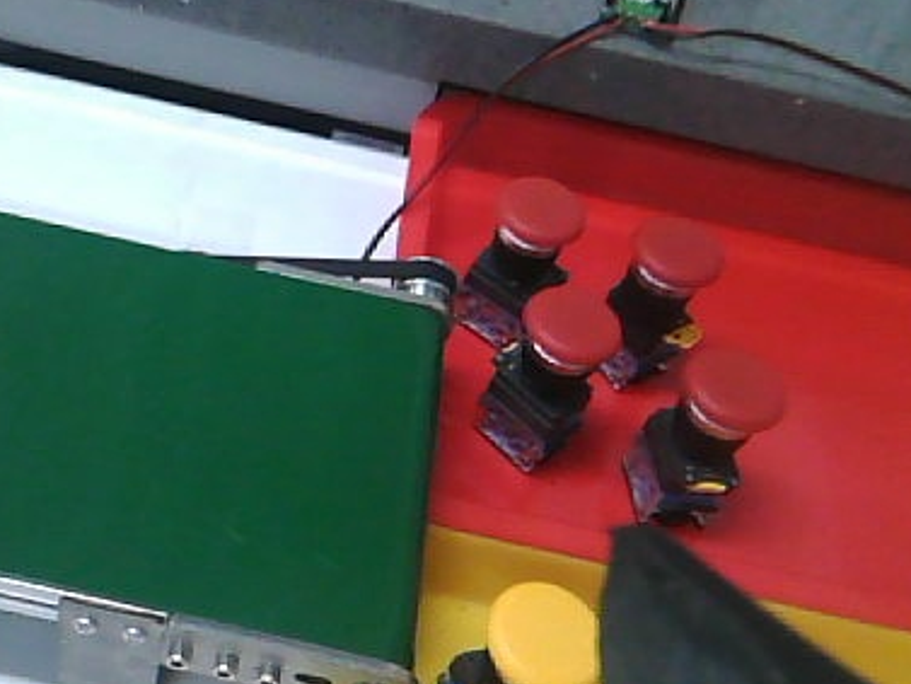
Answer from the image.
Project the centers of the red button located at (540, 211) and the red round cap located at (733, 392) onto the image's horizontal axis. Which end of the resulting interval, left or right, comes from the red button located at (540, 211)?
Options: left | right
Answer: left
Printing this photo line by line beginning at the top, would the red round cap located at (733, 392) start printing earlier than the yellow button located at (540, 641)?
Options: yes | no
Answer: yes
If the red round cap located at (733, 392) must end up exactly halfway across the photo, which way does it travel, left or right?
Options: right | left
Answer: left
